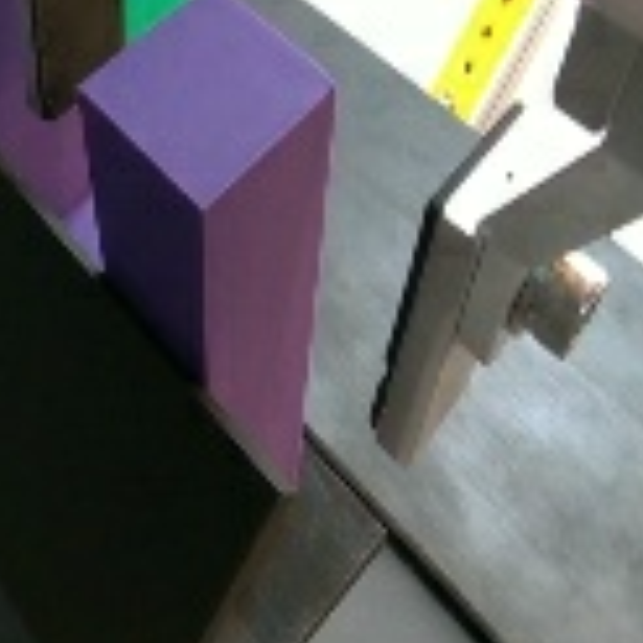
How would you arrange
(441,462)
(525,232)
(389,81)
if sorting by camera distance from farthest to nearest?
(389,81), (441,462), (525,232)

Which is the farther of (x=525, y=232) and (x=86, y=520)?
(x=86, y=520)

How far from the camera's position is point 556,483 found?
1.272 ft

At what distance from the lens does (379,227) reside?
453 mm

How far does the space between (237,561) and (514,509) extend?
0.866 ft

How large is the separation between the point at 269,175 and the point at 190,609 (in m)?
0.056

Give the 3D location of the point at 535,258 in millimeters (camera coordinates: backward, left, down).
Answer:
(-104, -25, -5)

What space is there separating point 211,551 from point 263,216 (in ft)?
0.140

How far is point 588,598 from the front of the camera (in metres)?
0.361

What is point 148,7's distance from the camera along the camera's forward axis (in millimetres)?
361

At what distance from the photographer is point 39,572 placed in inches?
5.84

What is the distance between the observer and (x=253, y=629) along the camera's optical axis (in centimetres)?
19.5

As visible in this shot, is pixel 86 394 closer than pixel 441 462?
Yes

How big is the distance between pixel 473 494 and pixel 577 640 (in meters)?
0.061

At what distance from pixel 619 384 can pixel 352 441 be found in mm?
134

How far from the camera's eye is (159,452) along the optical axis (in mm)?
141

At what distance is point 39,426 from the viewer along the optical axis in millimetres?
151

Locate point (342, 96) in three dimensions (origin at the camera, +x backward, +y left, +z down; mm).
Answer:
(-504, -11, -100)

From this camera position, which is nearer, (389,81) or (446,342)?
(446,342)

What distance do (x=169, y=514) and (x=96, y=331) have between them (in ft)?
0.097

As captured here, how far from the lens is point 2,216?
0.159m

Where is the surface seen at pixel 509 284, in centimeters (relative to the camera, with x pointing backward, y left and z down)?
(-10.7, -2.3, -0.3)

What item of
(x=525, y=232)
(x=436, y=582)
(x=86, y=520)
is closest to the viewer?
(x=525, y=232)
